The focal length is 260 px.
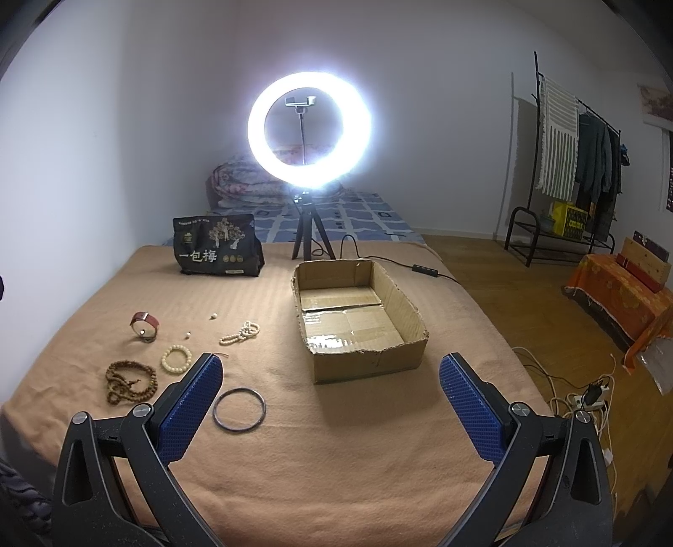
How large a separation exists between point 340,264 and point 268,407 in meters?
0.327

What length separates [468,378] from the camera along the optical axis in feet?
0.270

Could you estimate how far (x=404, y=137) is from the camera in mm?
1569

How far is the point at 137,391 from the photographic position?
281mm

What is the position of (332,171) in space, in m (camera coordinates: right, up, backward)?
(0.003, 0.233, -0.527)

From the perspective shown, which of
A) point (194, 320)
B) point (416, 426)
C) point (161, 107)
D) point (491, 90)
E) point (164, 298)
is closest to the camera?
point (416, 426)

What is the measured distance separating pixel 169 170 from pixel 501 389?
1.254m

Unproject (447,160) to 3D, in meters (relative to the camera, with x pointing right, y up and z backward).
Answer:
(0.870, 0.889, -1.655)

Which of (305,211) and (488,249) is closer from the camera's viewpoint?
(305,211)

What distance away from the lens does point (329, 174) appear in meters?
0.531

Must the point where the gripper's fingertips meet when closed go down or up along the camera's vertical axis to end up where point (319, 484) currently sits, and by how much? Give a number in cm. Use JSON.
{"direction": "down", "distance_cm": 17.9}

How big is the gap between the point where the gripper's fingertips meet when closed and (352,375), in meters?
0.224

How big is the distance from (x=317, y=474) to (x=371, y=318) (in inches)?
11.47

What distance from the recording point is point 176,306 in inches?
18.79

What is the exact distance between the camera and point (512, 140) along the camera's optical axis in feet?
5.054

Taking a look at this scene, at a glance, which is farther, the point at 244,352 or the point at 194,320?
the point at 194,320

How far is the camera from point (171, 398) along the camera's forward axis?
0.069 meters

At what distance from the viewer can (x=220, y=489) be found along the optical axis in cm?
18.9

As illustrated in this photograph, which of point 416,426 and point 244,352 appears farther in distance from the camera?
point 244,352

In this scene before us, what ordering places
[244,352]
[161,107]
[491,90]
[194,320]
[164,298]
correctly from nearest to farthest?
1. [244,352]
2. [194,320]
3. [164,298]
4. [161,107]
5. [491,90]

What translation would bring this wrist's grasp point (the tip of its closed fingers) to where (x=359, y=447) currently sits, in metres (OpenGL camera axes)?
(0.031, -0.156, -0.122)

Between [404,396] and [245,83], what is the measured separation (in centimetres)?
186.5

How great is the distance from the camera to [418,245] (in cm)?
81.4

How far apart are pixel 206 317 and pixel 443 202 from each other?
188.5 cm

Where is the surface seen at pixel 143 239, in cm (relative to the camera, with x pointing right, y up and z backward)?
(-67.6, 14.4, -74.4)

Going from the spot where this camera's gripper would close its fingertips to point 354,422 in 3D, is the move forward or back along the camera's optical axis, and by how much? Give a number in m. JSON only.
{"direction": "forward", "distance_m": 0.153}

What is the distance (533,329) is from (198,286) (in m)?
1.318
